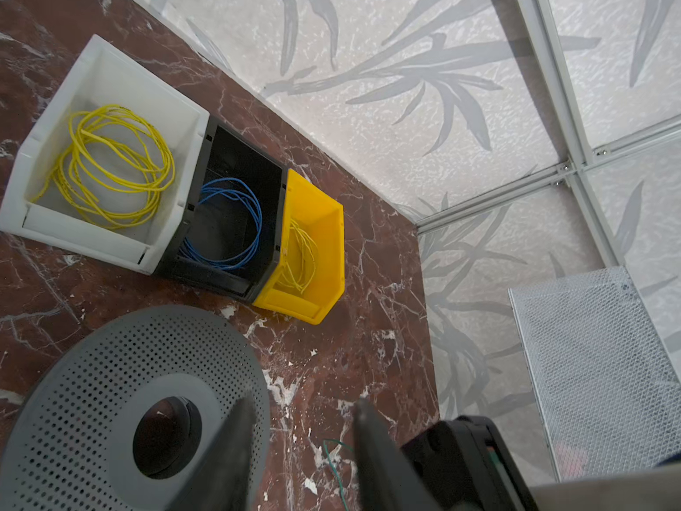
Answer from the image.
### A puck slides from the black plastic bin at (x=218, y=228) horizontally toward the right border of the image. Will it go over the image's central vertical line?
yes

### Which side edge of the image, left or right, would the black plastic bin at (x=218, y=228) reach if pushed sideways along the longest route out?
right

